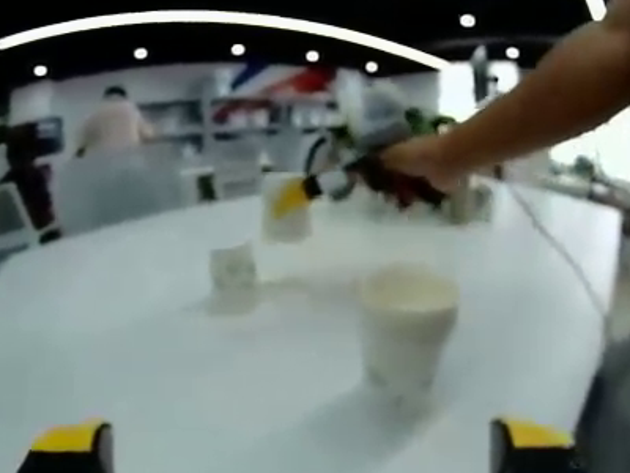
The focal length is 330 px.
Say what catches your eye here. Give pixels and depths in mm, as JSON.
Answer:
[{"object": "white table", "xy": [147, 417], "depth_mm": 226}, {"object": "larger paper cup", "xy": [407, 325], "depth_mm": 192}]

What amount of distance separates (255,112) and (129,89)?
2.130m

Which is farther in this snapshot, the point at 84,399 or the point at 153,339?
the point at 153,339

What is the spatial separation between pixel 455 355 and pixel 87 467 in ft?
1.069

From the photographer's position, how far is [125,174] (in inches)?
39.80

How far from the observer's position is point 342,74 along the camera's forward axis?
20.473ft

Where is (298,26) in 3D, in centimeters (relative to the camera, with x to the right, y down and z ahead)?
(-16.2, -273.9, 372.8)

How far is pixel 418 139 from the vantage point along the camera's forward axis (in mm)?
357

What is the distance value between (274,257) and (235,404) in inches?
14.10

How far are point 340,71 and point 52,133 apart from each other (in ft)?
17.706

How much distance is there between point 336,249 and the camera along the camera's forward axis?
0.628 m

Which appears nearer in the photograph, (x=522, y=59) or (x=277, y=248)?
(x=277, y=248)

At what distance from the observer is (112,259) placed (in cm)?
63.5

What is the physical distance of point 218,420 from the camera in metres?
0.231

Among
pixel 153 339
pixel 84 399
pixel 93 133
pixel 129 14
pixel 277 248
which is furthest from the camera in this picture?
pixel 129 14

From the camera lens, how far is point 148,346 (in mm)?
331

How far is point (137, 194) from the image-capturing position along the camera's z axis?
1.037m

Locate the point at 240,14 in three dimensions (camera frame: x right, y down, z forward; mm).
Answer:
(-805, -2630, 3244)
